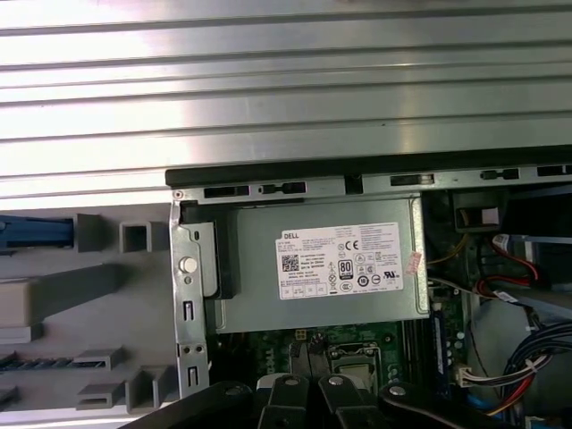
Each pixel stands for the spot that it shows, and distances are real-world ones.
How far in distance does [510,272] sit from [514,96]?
0.20 m

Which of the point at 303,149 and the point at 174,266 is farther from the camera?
the point at 303,149

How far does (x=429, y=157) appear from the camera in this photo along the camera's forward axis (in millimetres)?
211

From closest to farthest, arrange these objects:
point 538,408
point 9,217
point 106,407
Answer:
point 9,217 < point 106,407 < point 538,408

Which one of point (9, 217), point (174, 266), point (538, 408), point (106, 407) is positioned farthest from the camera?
point (538, 408)

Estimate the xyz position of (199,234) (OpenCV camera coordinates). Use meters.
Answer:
(-0.050, 0.009, 0.206)

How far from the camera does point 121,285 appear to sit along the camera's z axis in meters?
0.37

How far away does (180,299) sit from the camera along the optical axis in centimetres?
20.4

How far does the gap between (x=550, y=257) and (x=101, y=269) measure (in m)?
0.41

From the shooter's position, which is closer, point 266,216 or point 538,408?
point 266,216

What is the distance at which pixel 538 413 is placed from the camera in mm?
366

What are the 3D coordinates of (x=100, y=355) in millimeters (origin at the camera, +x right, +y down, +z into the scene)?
(-184, 135, 346)

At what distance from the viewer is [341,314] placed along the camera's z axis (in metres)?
0.22

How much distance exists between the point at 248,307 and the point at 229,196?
0.228ft

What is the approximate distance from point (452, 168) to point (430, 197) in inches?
6.57

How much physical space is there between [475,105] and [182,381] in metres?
0.39

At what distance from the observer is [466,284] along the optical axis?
36.0 cm

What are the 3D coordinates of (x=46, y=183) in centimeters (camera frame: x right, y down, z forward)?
(-25.7, -3.7, 37.5)

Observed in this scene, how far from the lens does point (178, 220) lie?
205mm

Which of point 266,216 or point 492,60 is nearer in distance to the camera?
point 266,216

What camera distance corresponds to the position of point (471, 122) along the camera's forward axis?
0.39 metres

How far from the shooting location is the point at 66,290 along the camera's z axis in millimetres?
277

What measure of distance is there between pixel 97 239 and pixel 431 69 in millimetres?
400
